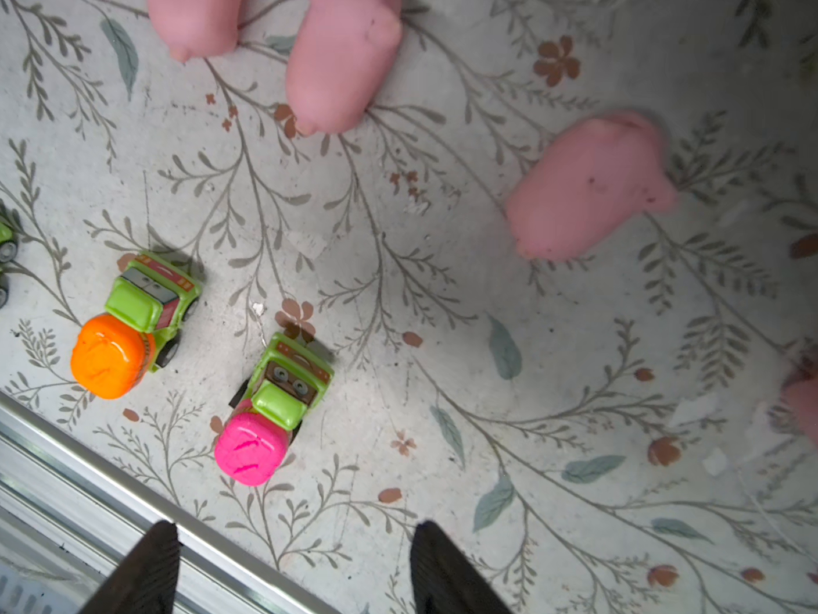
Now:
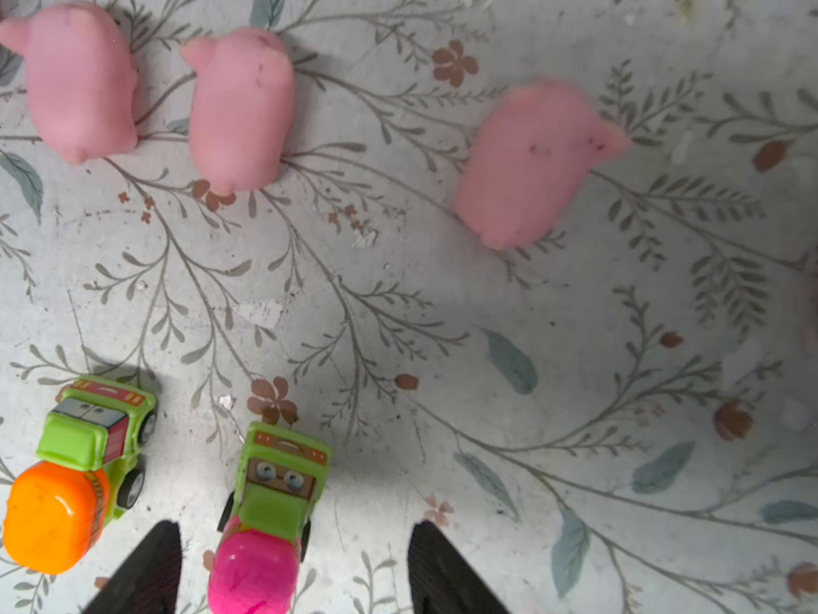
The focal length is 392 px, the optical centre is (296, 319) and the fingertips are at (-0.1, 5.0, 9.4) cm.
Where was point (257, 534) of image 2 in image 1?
[262, 418]
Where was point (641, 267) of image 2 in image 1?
[647, 308]
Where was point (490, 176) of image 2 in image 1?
[545, 191]
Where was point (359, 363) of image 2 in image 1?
[377, 311]
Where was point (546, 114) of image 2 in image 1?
[615, 154]
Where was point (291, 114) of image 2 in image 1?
[386, 71]
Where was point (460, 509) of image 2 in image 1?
[422, 447]
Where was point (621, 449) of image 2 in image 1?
[565, 444]
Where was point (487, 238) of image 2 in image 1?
[522, 246]
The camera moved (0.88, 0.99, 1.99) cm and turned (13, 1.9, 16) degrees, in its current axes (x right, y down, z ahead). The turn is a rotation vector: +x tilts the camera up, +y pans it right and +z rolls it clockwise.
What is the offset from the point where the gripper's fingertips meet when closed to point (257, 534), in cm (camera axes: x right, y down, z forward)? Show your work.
Match in image 1: (262, 418)
Lens distortion: small
Without the rotation = (262, 418) rotated by (-13, -1.9, -16) degrees = (290, 528)
Parallax in x = 290 - 257 = 33 px
Pixels from centre = 290 - 296 = -6 px
Depth = (focal length · move right - pixels from centre · move ahead) / parallax = (392 · 0.88 - (-6) · 1.99) / 33 = (344.96 - (-11.94)) / 33 = 356.9 / 33 = 10.8 cm
Right of the camera ≈ -1.1 cm
Down from the camera ≈ 5.6 cm
From the fingertips = (right, down, depth) - fingertips = (-1.1, 5.6, 10.8) - (-0.1, 5.0, 9.4) = (-1.0, 0.6, 1.4) cm
Between the fingers? maybe
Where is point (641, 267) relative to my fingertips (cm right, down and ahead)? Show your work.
Match in image 1: (647, 308)
Lens distortion: small, but non-square pixels can throw off triangulation
Depth ≈ 12.8 cm
Right of the camera ≈ 11.4 cm
Down from the camera ≈ -1.6 cm
From the fingertips = (right, down, depth) - fingertips = (11.4, -1.6, 12.8) - (-0.1, 5.0, 9.4) = (11.5, -6.6, 3.4) cm
Between the fingers? no
